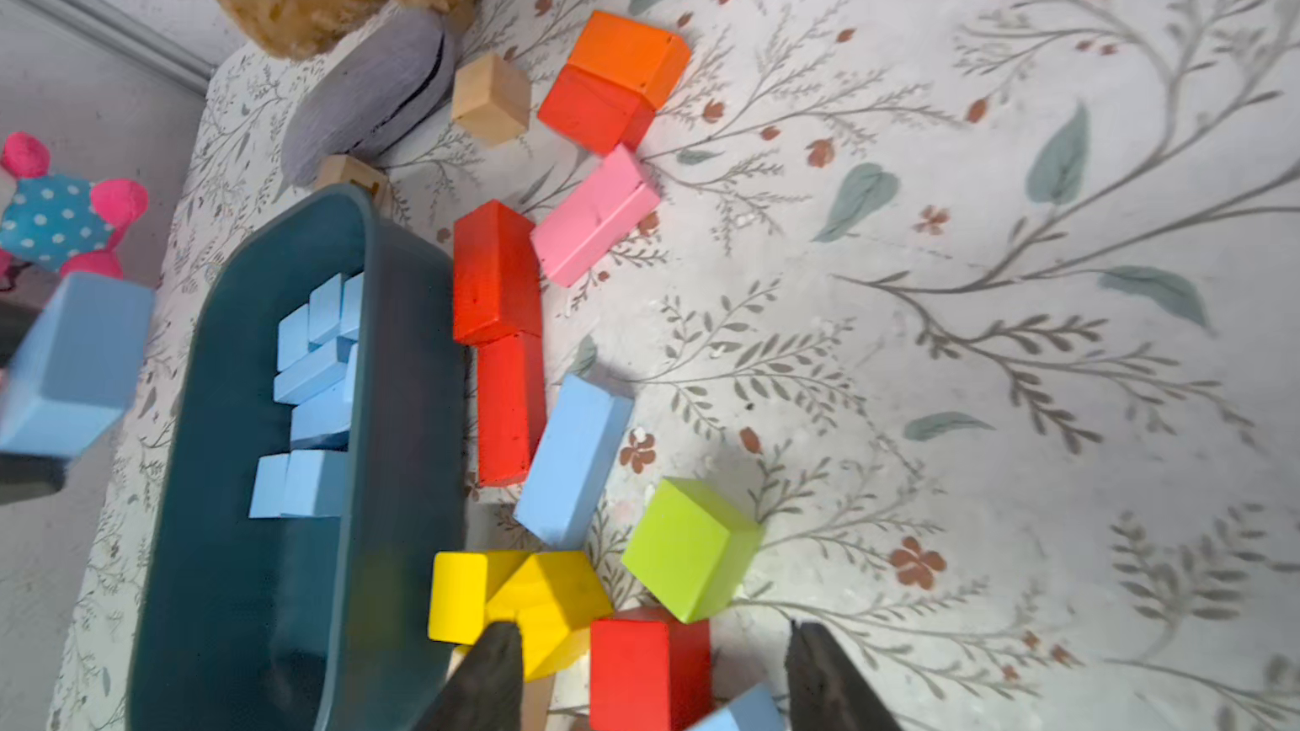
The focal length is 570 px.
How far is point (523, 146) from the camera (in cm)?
31.3
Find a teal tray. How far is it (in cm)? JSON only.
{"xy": [288, 664], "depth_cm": 30.1}
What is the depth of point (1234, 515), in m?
0.137
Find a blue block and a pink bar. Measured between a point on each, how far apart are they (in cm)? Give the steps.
Blue block: at (81, 354), depth ≈ 13.3 cm
Pink bar: at (608, 204), depth ≈ 24.9 cm
Gap across the image ≈ 12.9 cm
Depth gap = 24.9 - 13.3 = 11.6 cm
Straight-line distance = √(gap across the image² + depth gap²) = √(12.9² + 11.6²) = 17.3 cm
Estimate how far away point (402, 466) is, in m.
0.233
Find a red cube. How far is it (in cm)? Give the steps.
Location: (647, 653)
Edges: (590, 674), (711, 674)
Apparent span = 711 - 590 = 121 px
Physical span ≈ 4.0 cm
Distance = focal length × physical span / apparent span = 570 × 4.0 / 121 = 18.8 cm
